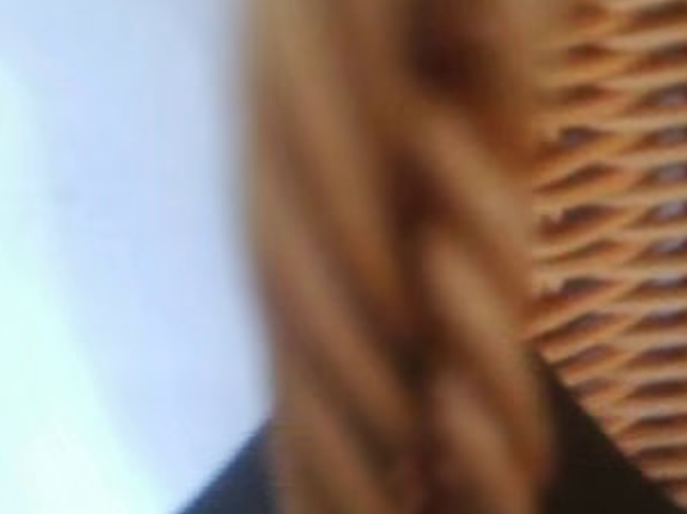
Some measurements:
From where the picture was taken, the spot at pixel x=5, y=78 is about 14.1 cm away.
The camera is separated from the spot at pixel x=578, y=229 by 15.1 cm.
In the real scene, the spot at pixel x=672, y=295 and the spot at pixel x=92, y=113 are separated by 8.0 cm, point to point.
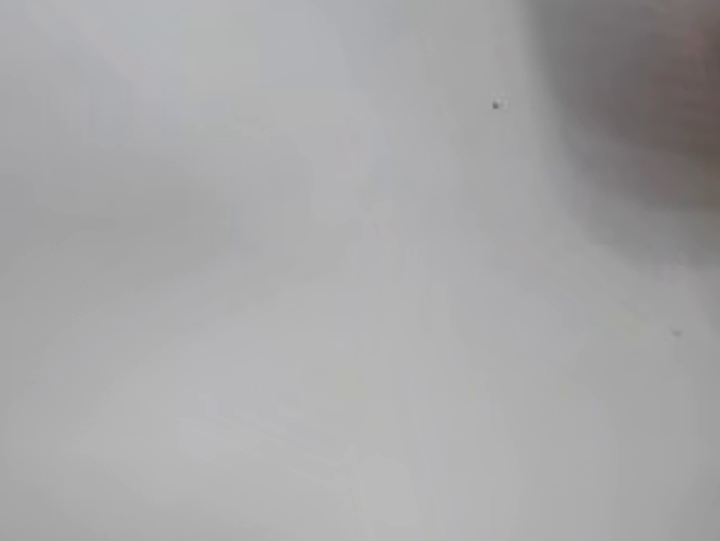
From where the picture was taken, the spot at pixel x=310, y=54 is about 49.7 cm away.
The camera is separated from the spot at pixel x=513, y=380 by 40.9 cm.
In the real scene, the spot at pixel x=542, y=390 and the spot at pixel x=602, y=489 are separated by 3.7 cm, point to point.
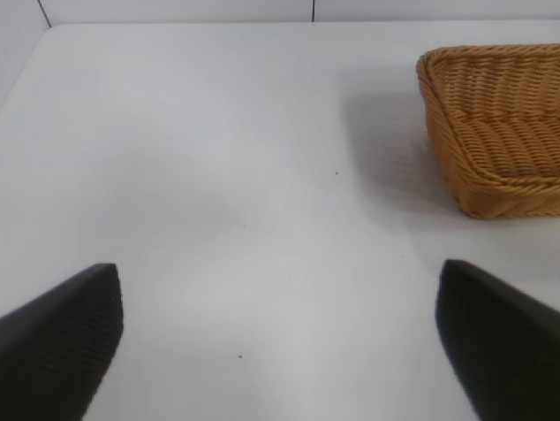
From where the picture was taken, the spot at pixel x=243, y=352 is about 36.1 cm away.
The camera is separated from the spot at pixel x=194, y=226 by 43.7 cm.
In the real scene, the spot at pixel x=420, y=290 and the spot at pixel x=392, y=195 are separated by 10.9 cm, point to point.
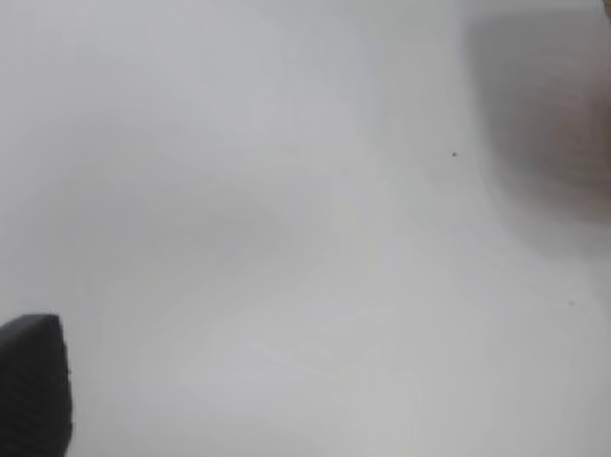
From where the picture was taken, the spot at pixel x=181, y=329 is about 41.0 cm away.
The camera is separated from the spot at pixel x=87, y=19 by 56.5 cm.
In the real scene, the spot at pixel x=540, y=51 and the spot at pixel x=87, y=19 are separated by 30.7 cm, point to point.
